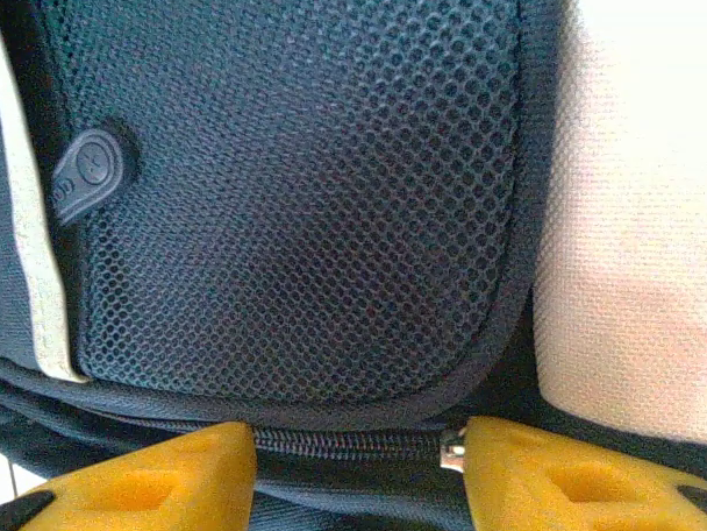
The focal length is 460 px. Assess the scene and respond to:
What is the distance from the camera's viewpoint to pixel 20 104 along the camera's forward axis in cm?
10.3

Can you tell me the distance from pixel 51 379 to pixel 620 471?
0.131 meters

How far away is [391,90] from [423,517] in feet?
0.292

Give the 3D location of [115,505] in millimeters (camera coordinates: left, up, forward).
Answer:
(36, -36, 68)

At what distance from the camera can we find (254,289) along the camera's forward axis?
9.9cm

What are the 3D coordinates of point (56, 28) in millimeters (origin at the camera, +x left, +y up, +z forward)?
(65, 52, 100)

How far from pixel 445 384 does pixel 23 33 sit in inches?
4.65

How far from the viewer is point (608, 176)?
7.3cm

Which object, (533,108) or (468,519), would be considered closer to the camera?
(533,108)

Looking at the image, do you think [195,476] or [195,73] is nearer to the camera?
[195,476]

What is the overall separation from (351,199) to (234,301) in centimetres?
3.5

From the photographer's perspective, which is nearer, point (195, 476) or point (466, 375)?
point (195, 476)

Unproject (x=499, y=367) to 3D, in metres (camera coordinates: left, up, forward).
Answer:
(-0.029, -0.020, 0.091)

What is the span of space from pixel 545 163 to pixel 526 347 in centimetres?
3.5

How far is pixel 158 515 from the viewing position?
0.058m

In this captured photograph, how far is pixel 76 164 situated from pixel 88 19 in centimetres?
3.1

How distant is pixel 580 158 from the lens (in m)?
0.074

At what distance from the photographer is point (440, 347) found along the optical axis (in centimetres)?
8.9

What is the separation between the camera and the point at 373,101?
0.277ft

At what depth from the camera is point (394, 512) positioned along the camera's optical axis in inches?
3.97

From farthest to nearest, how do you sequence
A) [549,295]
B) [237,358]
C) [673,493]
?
[237,358]
[549,295]
[673,493]

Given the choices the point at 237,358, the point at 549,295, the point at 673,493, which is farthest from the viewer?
the point at 237,358

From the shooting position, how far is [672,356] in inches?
2.92
